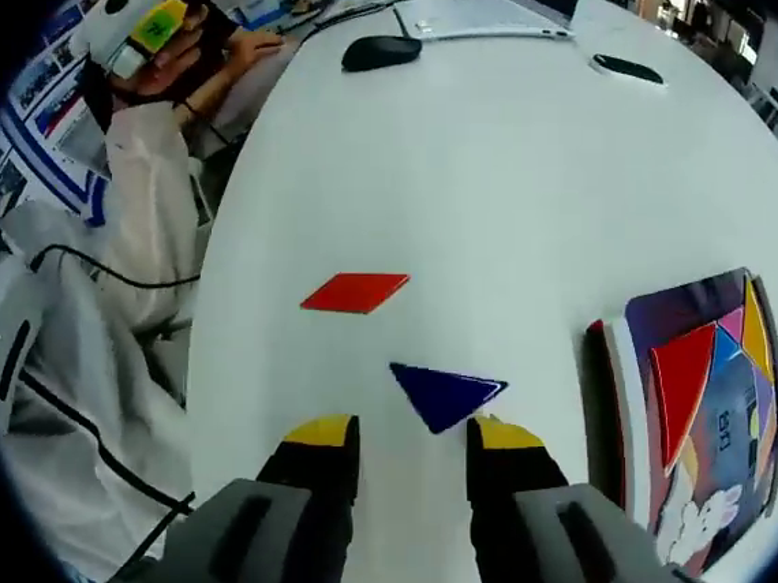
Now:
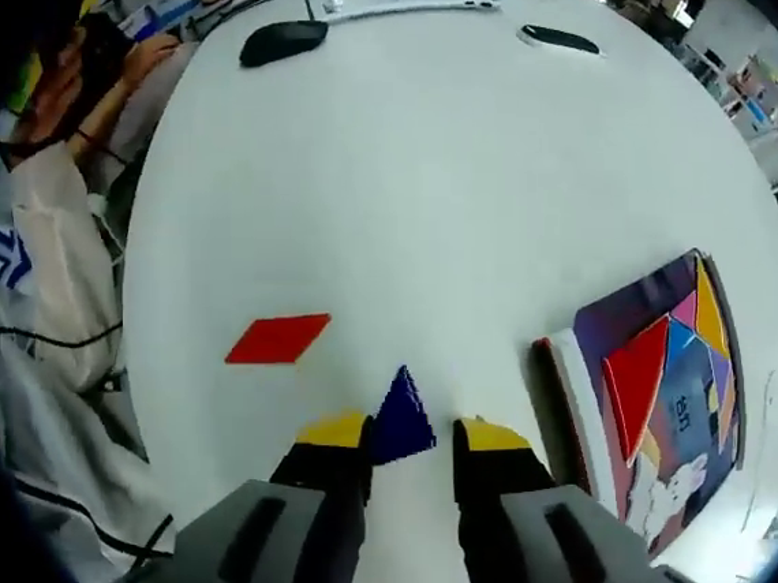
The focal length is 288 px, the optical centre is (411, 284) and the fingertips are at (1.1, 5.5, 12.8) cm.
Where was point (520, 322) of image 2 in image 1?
[577, 306]
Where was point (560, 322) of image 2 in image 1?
[615, 308]
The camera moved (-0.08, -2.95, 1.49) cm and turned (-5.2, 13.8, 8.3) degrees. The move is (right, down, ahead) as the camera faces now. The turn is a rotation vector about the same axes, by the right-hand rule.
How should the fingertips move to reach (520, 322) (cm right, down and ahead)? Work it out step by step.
Same point in image 1: (577, 306)
Lens distortion: large, but it has little effect on this depth
With the camera's turn undone = (577, 306) rotated by (5.2, -13.8, -8.3) degrees = (494, 262)
Parallax in y = 262 - 322 = -60 px
Pixels from centre = 262 - 284 = -22 px
Depth = (focal length * move down - pixels from centre * move ahead) / parallax = (288 * (-2.95) - (-22) * 1.49) / (-60) = (-849.6 - (-32.78)) / (-60) = -816.82 / (-60) = 13.6 cm
Right of the camera: about 5.4 cm
Down from the camera: about 1.9 cm
Offset = (right, down, depth) - fingertips = (5.4, 1.9, 13.6) - (1.1, 5.5, 12.8) = (4.3, -3.6, 0.8) cm
Between the fingers? no
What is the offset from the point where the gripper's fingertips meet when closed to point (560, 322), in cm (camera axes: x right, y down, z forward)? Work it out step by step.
Same point in image 1: (615, 308)
Lens distortion: large, but it has little effect on this depth
With the camera's turn undone = (615, 308) rotated by (5.2, -13.8, -8.3) degrees = (524, 259)
Parallax in y = 259 - 322 = -63 px
Pixels from centre = 259 - 284 = -25 px
Depth = (focal length * move down - pixels from centre * move ahead) / parallax = (288 * (-2.95) - (-25) * 1.49) / (-63) = (-849.6 - (-37.25)) / (-63) = -812.35 / (-63) = 12.9 cm
Right of the camera: about 7.4 cm
Down from the camera: about 1.9 cm
Offset = (right, down, depth) - fingertips = (7.4, 1.9, 12.9) - (1.1, 5.5, 12.8) = (6.3, -3.6, 0.1) cm
Between the fingers? no
